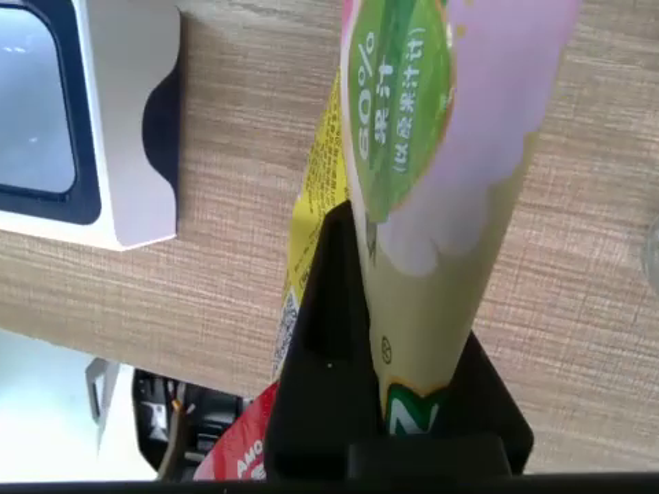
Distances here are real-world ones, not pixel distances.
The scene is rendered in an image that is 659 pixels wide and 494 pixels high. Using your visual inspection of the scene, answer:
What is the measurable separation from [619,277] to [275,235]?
0.16 metres

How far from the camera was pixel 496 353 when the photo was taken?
215 mm

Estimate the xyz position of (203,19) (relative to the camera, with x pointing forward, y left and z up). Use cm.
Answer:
(19.8, 5.7, 10.2)

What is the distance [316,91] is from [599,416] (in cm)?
20.2

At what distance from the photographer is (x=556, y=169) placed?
18.9 centimetres

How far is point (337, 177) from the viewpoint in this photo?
5.04 inches

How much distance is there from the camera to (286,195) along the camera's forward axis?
0.21 m

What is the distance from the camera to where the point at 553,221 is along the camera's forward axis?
0.637 feet

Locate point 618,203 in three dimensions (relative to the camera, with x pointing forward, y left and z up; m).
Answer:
(0.188, -0.121, 0.018)

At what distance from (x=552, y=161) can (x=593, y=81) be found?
0.03 metres

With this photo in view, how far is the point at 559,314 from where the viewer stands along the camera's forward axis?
204mm

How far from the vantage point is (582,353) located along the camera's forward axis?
0.679 ft

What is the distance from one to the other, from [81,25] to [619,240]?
0.22 m

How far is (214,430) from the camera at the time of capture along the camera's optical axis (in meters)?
0.88

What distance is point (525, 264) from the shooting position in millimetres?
201

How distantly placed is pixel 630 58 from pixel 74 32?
20.5cm

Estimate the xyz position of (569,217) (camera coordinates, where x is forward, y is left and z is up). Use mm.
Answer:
(193, -103, 13)

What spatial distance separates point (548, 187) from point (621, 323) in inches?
2.78
